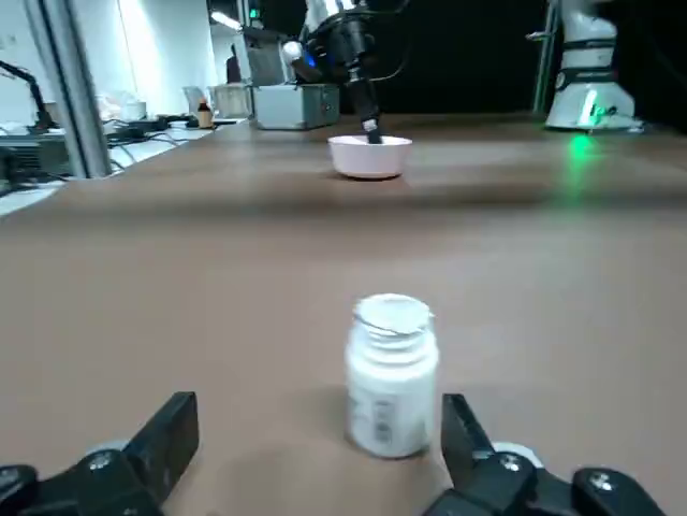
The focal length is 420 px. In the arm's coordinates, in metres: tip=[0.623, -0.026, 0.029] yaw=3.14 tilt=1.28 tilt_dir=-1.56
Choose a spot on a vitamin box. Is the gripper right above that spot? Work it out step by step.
Vitamin box: pixel (392, 376)
Going straight down, the gripper lands at: (328, 446)
Error right in the picture ~ 0.025 m
Error up in the picture ~ -0.006 m, ignoring height (the point only appears above the landing spot because of the viewpoint)
Picture right, in the arm's axes = (cos(yaw), sin(yaw)) = (cos(3.14), sin(3.14)) = (-1.000, 0.002)
Picture up, in the arm's axes = (-sin(yaw), cos(yaw)) = (-0.002, -1.000)
Move = error right * picture right + error up * picture up = 0.025 * (-1.000, 0.002) + (-0.006) * (-0.002, -1.000) = (-0.025, 0.006) m
New position = tip + move = (0.623, -0.026) + (-0.025, 0.006) = (0.598, -0.020) m
Distance to move = sqrt((-0.025)**2 + 0.006**2) = 0.026 m
Lined up (within 0.02 m)? 0.026 >= 0.02, so no
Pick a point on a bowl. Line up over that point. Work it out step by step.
Bowl: pixel (370, 156)
Going straight down, the gripper lands at: (328, 446)
Error right in the picture ~ 0.038 m
Error up in the picture ~ 0.443 m
Picture right, in the arm's axes = (cos(yaw), sin(yaw)) = (cos(3.14), sin(3.14)) = (-1.000, 0.002)
Picture up, in the arm's axes = (-sin(yaw), cos(yaw)) = (-0.002, -1.000)
Move = error right * picture right + error up * picture up = 0.038 * (-1.000, 0.002) + 0.443 * (-0.002, -1.000) = (-0.039, -0.443) m
New position = tip + move = (0.623, -0.026) + (-0.039, -0.443) = (0.584, -0.469) m
Distance to move = sqrt((-0.039)**2 + (-0.443)**2) = 0.445 m
Lined up to begin with (within 0.02 m)? 0.445 >= 0.02, so no
